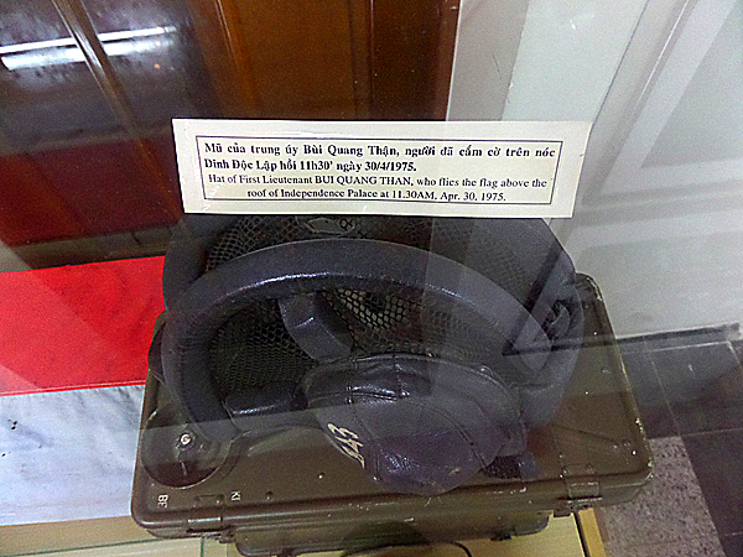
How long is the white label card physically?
It's 19.7 cm long.

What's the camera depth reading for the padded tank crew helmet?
48.7 cm or so.

